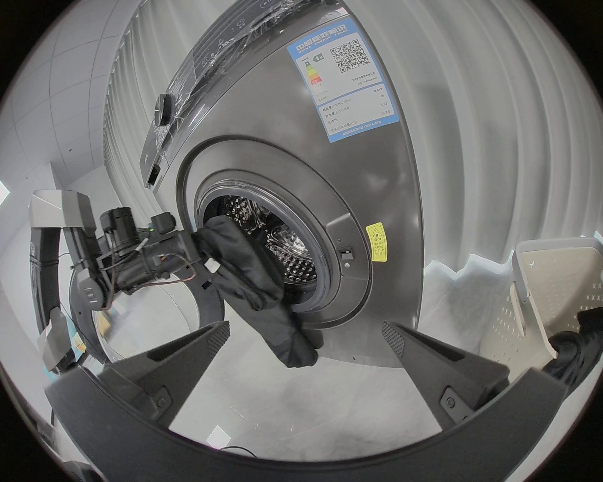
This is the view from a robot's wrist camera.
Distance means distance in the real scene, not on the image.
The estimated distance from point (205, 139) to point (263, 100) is 11.5 cm.
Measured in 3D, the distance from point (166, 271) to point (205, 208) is 14.5 cm.
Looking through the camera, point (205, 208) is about 29.5 cm away.
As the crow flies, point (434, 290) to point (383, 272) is 57.1 cm.
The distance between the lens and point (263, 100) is 13.6 cm.
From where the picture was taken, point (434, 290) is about 53.6 cm away.
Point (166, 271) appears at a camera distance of 20.7 cm.
